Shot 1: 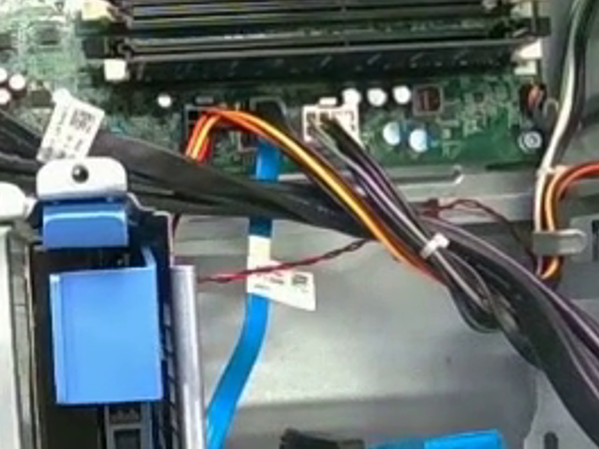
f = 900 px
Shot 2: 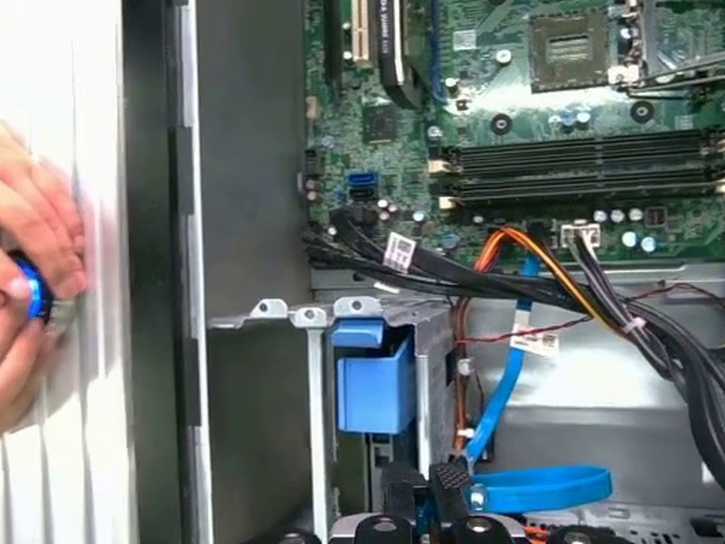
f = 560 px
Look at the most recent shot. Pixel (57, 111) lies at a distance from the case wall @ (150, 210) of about 302 millimetres.
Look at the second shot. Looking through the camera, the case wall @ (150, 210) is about 203 millimetres away.
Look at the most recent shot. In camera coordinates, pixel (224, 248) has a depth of 231 millimetres.
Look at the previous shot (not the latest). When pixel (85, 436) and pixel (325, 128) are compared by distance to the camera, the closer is pixel (85, 436).
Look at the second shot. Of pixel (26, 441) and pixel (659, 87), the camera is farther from pixel (26, 441).
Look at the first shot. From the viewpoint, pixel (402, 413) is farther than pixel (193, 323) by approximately 163 millimetres.
